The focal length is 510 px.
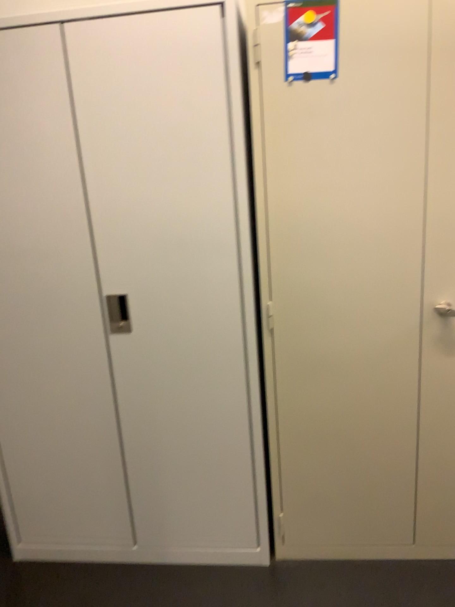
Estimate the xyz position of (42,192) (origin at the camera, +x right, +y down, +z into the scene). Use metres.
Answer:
(-0.58, -0.33, 1.59)

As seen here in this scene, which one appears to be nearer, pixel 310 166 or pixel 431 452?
pixel 310 166

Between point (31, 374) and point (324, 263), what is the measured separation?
1078 millimetres

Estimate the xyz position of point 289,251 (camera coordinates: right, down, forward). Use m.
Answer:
(0.20, -0.14, 1.58)

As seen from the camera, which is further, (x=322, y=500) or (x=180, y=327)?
(x=322, y=500)

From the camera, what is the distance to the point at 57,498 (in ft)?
6.22

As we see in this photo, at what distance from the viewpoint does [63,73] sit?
1475 mm

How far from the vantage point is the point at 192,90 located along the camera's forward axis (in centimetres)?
145

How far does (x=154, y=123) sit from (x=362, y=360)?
0.99 metres

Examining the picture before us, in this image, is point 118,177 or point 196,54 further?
point 118,177

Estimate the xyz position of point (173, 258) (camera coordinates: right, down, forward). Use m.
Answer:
(-0.17, -0.12, 1.59)

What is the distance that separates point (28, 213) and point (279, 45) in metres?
0.92

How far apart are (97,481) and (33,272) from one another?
2.61ft

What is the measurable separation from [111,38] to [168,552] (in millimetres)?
1746

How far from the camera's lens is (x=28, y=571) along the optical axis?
189 cm

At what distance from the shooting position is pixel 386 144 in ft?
4.85

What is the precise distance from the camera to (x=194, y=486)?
1.82 m

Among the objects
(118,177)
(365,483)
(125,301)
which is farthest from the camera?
(365,483)

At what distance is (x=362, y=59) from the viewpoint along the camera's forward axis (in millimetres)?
1424

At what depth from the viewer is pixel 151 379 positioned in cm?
172

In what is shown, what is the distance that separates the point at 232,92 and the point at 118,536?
160cm

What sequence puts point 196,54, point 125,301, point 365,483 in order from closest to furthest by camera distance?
point 196,54 < point 125,301 < point 365,483

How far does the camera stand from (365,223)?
1.54 metres
